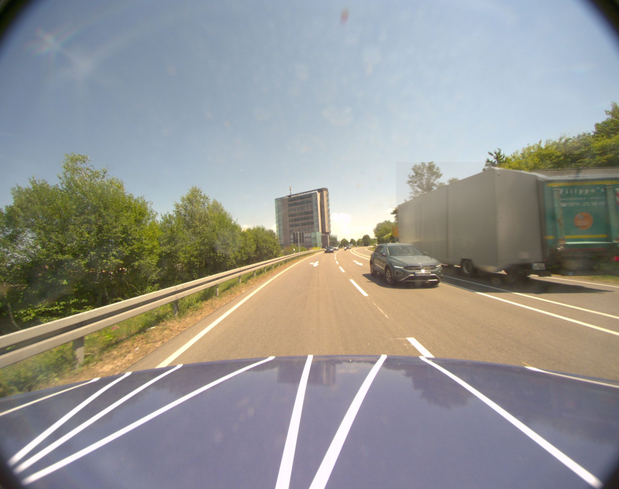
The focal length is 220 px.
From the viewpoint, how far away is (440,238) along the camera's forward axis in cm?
1100

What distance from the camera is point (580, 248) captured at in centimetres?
515

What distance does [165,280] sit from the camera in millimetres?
19111

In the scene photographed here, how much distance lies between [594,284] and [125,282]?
71.6 ft

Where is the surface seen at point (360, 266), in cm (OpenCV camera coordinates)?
(376, 150, 1649)

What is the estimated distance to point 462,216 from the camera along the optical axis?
928cm

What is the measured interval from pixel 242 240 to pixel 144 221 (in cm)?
1525

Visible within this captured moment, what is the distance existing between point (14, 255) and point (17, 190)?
3231 mm

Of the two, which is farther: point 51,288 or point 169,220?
point 169,220

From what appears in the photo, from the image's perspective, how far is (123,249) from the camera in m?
12.7

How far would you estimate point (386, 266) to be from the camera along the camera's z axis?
9195 mm

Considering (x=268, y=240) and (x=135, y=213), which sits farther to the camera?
(x=268, y=240)

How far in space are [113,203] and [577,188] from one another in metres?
19.3

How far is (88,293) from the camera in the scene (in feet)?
41.3

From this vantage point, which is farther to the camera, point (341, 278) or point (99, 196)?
point (99, 196)

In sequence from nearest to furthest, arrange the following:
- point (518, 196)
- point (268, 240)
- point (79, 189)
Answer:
point (518, 196) → point (79, 189) → point (268, 240)

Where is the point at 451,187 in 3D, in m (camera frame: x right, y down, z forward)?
(15.97, -6.70, 24.66)

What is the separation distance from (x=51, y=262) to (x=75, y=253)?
247 cm

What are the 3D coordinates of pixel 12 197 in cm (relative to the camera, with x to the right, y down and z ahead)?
(-1350, -222, 984)

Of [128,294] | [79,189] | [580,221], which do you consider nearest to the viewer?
[580,221]

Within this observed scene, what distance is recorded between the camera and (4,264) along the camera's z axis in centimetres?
997

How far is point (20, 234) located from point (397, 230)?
129 feet

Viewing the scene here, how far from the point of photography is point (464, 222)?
30.2 feet
